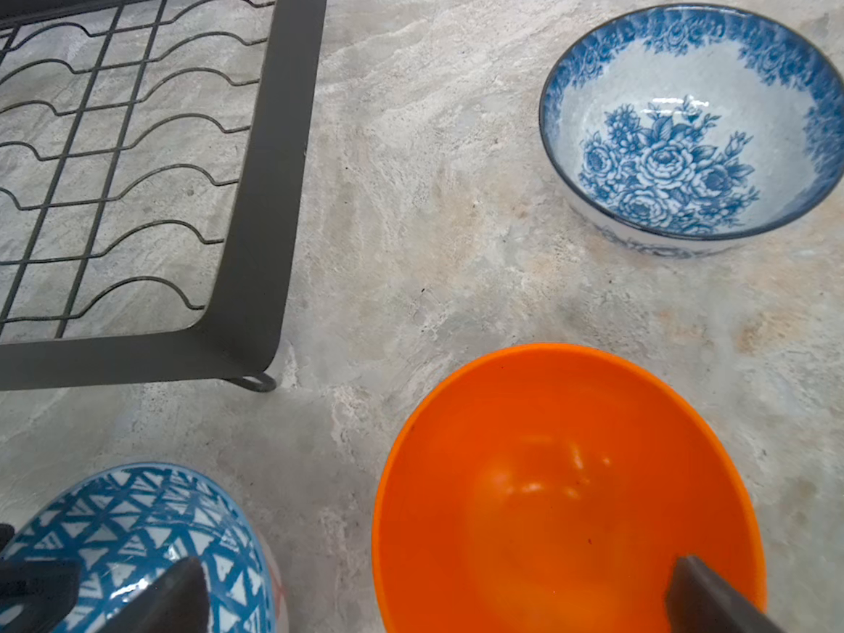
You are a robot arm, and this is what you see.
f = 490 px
Operator: Tell me the distance from the viewpoint to the plain orange bowl @ (556, 533).
Robot: 18.5 centimetres
Operator: Move the jaws to point at the blue-white floral bowl @ (694, 126): how far each way?
Robot: 13.2 centimetres to the right, 5.4 centimetres up
Operator: Tell me the along-axis distance from the gripper's tips to the blue-white floral bowl @ (694, 126).
Robot: 19.3 centimetres
Operator: Along the approach direction, how far must the gripper still advance to reach the blue geometric bowl @ (139, 551)?
Robot: 7.7 centimetres
Operator: Is the plain orange bowl @ (556, 533) rightward of where the gripper currently is?
Robot: yep
